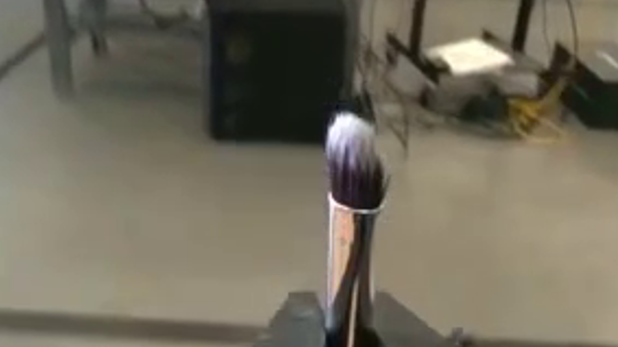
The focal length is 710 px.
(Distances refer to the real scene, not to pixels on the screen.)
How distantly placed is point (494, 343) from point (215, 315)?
0.668 m

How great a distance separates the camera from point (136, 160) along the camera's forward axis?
2344mm

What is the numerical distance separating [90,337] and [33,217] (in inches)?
22.82

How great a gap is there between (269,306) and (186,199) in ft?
1.825

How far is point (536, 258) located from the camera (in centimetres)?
201.3

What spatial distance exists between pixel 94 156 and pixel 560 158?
1.636m

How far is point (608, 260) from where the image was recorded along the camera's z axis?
201.5cm

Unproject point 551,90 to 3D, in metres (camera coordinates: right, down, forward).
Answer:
(1.033, -0.352, 3.090)

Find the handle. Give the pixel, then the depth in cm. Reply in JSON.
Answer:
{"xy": [346, 313], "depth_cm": 9.9}

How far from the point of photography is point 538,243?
208.3 cm

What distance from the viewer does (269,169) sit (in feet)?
7.596

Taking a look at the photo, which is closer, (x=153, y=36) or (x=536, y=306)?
(x=536, y=306)

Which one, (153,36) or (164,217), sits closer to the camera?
(164,217)

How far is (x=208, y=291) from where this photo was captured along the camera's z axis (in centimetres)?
174.0

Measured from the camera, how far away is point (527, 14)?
10.694ft

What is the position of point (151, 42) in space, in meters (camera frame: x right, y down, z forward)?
(-0.717, -0.593, 3.240)

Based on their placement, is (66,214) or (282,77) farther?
(282,77)

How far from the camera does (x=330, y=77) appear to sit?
2465mm
